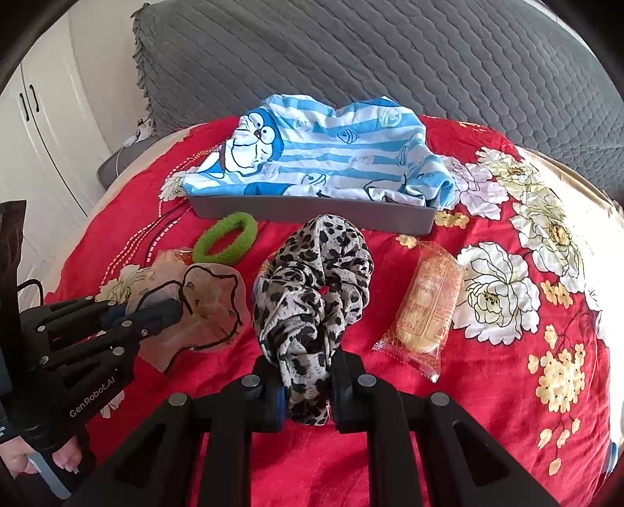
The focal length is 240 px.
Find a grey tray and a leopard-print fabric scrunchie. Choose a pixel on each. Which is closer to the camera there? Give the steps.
Grey tray: pixel (401, 218), depth ≈ 22.1 cm
Leopard-print fabric scrunchie: pixel (302, 321), depth ≈ 8.8 cm
Depths: 8.8 < 22.1
Answer: leopard-print fabric scrunchie
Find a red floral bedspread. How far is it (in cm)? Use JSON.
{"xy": [501, 323], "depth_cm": 15.2}
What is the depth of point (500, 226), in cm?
20.6
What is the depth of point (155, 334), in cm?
13.2
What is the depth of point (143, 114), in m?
0.82
